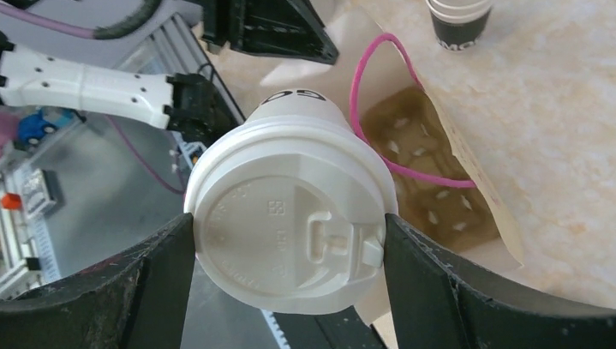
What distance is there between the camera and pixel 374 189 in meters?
0.135

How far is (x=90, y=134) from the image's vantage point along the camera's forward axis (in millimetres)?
761

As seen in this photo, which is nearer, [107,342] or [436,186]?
[107,342]

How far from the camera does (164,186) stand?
66.4 centimetres

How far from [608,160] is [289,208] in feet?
1.617

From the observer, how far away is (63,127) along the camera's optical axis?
2.600 ft

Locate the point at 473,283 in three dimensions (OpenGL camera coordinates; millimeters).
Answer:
(36, -24, -81)

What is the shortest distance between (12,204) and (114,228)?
0.275 m

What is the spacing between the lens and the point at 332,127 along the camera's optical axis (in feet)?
0.445

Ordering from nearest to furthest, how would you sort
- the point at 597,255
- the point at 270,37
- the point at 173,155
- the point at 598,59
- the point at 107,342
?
the point at 107,342 < the point at 270,37 < the point at 597,255 < the point at 598,59 < the point at 173,155

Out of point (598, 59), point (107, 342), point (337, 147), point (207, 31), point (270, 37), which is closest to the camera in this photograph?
point (107, 342)

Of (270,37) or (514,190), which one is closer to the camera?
(270,37)

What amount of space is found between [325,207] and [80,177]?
76.6 centimetres

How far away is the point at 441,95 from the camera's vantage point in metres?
0.542

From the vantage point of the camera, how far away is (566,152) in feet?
1.553

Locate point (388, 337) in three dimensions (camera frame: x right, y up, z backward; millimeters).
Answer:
(107, -216, -494)

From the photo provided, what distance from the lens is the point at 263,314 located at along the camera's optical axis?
1.809 ft

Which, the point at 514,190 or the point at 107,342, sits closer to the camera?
the point at 107,342

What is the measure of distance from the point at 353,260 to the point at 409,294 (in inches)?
1.39

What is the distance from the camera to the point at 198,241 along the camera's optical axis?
0.473ft

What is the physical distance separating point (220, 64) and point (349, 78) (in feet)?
1.455

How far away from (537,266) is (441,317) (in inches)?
17.79

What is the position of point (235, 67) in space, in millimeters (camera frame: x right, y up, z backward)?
(-135, 199, -683)
